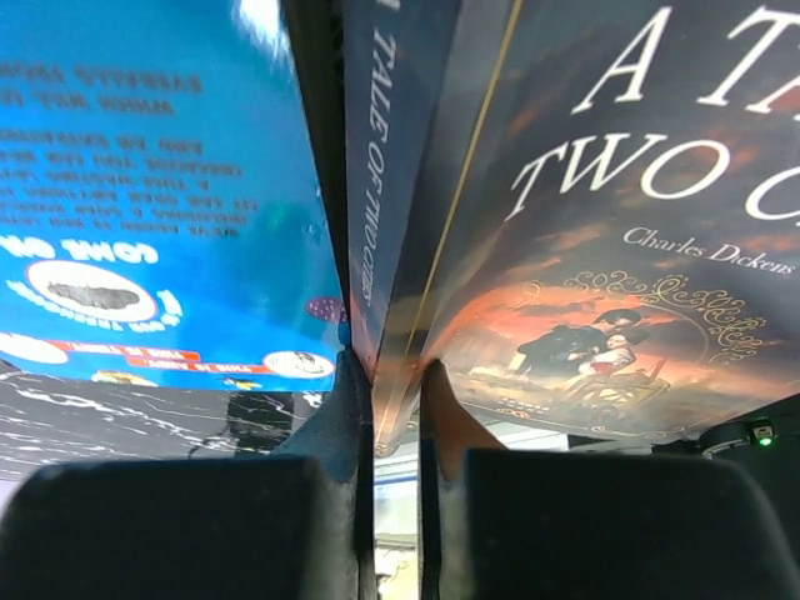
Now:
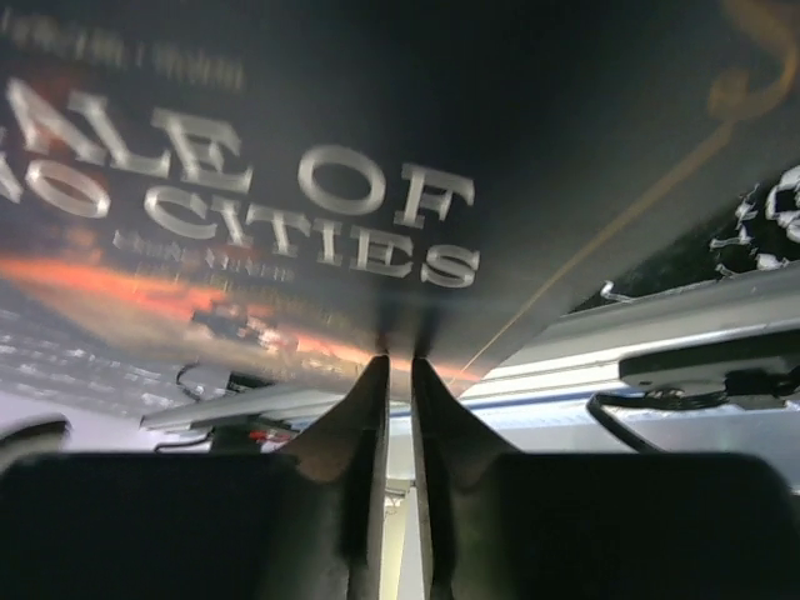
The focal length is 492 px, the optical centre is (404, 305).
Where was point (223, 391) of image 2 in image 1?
hidden
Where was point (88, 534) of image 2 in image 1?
on the gripper
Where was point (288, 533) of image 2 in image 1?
on the gripper
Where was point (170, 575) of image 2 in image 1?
on the gripper
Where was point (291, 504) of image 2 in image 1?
on the gripper
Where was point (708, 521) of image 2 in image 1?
on the gripper
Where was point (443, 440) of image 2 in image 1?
on the gripper
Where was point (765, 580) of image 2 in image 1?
on the gripper
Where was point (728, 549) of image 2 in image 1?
on the gripper
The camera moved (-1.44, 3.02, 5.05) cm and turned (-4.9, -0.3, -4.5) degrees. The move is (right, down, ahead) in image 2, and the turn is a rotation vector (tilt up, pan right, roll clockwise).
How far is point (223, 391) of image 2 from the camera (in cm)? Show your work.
Same point in image 1: hidden, so can't triangulate
Depth by eye: about 45.5 cm
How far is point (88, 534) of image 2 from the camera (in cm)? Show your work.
Same point in image 1: it moves with the camera, so can't triangulate
Depth by eye: about 3.1 cm
